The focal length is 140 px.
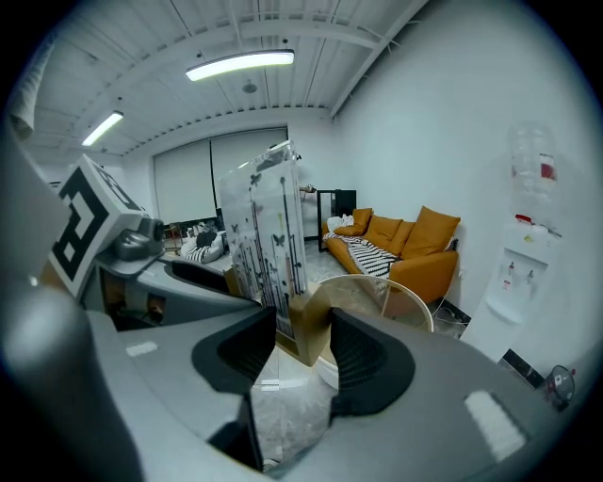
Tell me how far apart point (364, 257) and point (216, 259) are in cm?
234.6

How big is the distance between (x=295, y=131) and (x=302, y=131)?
14.9 centimetres

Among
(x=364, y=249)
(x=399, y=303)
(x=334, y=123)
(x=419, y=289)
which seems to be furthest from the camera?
(x=334, y=123)

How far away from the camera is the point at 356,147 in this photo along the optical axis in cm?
193.1

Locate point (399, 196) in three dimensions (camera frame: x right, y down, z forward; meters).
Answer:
(1.010, -0.436, 1.285)

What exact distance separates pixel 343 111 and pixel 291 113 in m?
1.010

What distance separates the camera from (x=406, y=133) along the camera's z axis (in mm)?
993

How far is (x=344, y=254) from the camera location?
142.6cm

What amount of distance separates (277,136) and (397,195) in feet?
8.412

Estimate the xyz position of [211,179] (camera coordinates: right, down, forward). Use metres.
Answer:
(-1.934, -1.240, 2.570)

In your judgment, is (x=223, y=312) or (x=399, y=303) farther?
(x=399, y=303)

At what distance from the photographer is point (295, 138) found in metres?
2.457

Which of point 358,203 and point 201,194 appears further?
point 201,194

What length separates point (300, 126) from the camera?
239.0 centimetres

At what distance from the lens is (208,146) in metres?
2.379

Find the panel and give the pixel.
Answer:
(268,235)

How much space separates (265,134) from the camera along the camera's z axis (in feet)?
8.194

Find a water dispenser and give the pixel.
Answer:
(528, 264)

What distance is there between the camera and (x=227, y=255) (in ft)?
7.911
